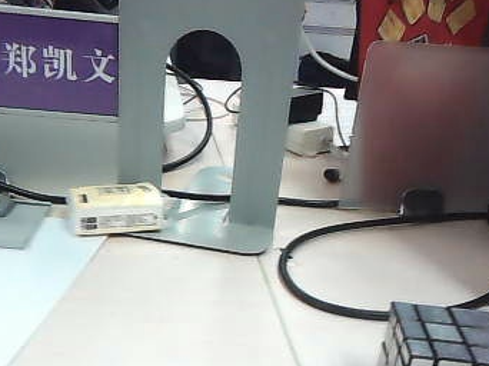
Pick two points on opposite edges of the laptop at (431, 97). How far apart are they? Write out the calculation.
Real span: about 13.6 cm
Opposite edges: (428, 188), (434, 45)
Span in the image = sqrt((434 - 428)^2 + (188 - 45)^2) = 143 px
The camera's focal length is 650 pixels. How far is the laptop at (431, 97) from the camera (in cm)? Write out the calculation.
Depth = focal length * real span / span in the image = 650 * 13.6 / 143 = 61.8 cm
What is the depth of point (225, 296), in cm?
47.9
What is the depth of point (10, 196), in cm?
59.8
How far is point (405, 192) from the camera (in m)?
0.65
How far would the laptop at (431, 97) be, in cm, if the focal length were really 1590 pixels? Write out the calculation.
Depth = focal length * real span / span in the image = 1590 * 13.6 / 143 = 151.2 cm
